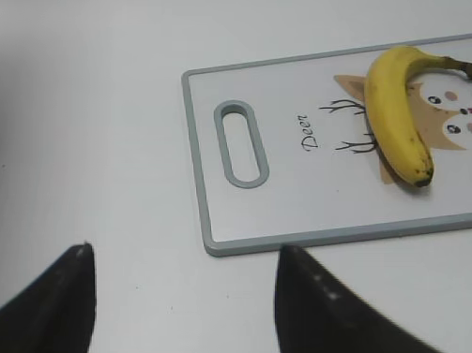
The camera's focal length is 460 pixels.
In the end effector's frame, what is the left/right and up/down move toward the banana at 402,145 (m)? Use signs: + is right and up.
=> [0.182, -0.054]
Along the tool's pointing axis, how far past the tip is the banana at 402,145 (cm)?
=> 26.2
